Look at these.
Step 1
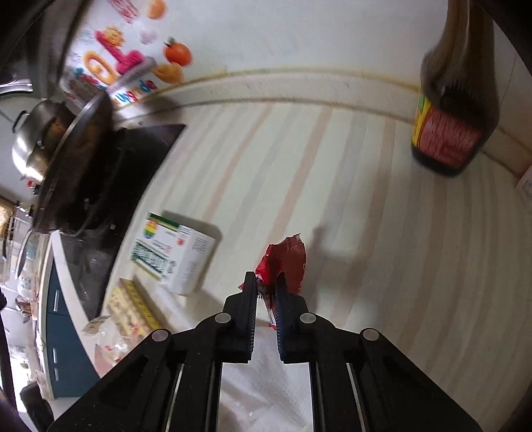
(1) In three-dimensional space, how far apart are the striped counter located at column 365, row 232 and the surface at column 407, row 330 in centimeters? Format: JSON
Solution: {"value_cm": 9.2}
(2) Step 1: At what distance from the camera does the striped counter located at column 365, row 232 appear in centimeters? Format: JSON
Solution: {"value_cm": 15.7}
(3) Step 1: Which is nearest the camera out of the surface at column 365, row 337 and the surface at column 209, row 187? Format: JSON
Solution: {"value": "surface at column 365, row 337"}
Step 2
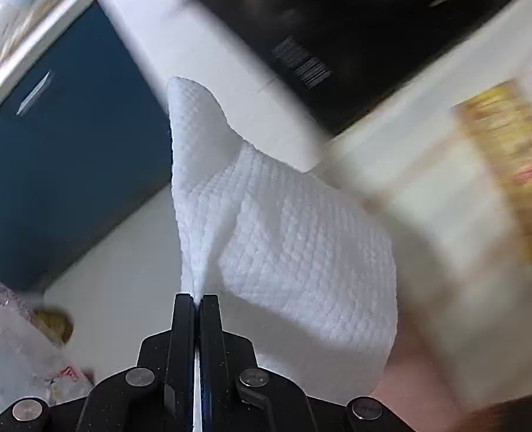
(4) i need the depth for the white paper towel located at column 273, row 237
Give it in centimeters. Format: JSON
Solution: {"value_cm": 14.1}
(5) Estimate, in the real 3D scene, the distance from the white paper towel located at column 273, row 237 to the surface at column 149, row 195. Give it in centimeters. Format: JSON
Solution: {"value_cm": 127.8}
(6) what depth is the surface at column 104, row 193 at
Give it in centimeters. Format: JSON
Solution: {"value_cm": 118.4}
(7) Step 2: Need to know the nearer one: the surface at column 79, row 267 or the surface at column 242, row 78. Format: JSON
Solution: {"value": "surface at column 242, row 78"}
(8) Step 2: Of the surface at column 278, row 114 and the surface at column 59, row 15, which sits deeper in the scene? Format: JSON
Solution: {"value": "surface at column 59, row 15"}
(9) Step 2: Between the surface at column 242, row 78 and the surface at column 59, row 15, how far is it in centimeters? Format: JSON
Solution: {"value_cm": 62.0}
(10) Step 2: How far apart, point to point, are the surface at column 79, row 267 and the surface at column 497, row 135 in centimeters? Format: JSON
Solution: {"value_cm": 158.0}
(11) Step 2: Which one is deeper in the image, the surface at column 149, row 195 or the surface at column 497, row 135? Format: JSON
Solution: {"value": "surface at column 149, row 195"}
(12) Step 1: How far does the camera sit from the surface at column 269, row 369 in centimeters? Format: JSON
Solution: {"value_cm": 12.9}
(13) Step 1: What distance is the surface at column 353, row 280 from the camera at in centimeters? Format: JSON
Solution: {"value_cm": 14.8}
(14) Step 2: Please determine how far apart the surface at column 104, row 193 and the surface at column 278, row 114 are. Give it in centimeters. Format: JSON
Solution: {"value_cm": 104.6}
